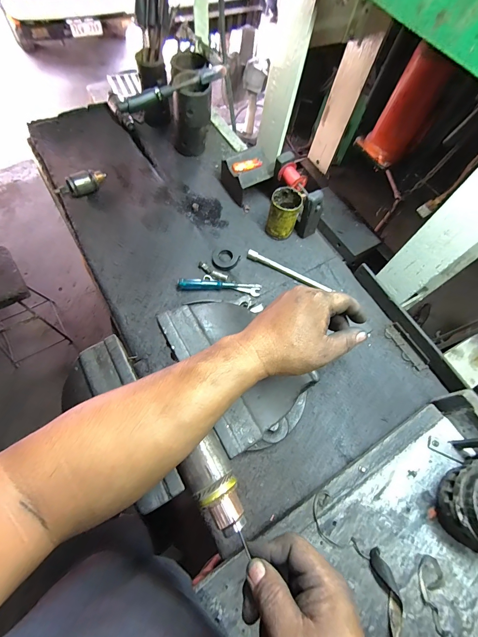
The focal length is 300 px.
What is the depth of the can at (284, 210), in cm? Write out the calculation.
Edge pixels: (289, 187), (278, 240)
True size ≈ 14.1 cm
Size in the image = √((289 − 278)² + (240 − 187)²) = 54 px
Distance = focal length × true size / size in the image = 300 × 14.1 / 54 = 78.3 cm
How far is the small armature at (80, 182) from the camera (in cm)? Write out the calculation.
Edge pixels: (54, 190), (106, 177)
True size ≈ 14.4 cm
Size in the image = √((106 − 54)² + (190 − 177)²) = 54 px
Distance = focal length × true size / size in the image = 300 × 14.4 / 54 = 80.0 cm
